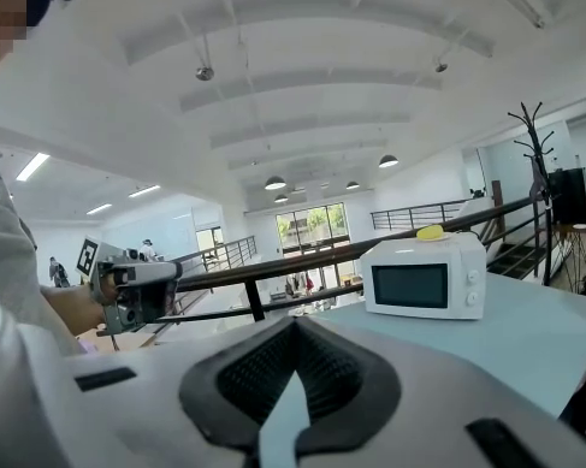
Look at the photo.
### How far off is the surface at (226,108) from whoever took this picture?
2.9 m

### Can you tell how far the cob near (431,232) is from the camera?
0.6 m

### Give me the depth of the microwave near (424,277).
0.5 m

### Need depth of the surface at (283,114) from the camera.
3.5 m

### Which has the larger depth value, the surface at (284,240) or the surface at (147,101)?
The surface at (284,240)

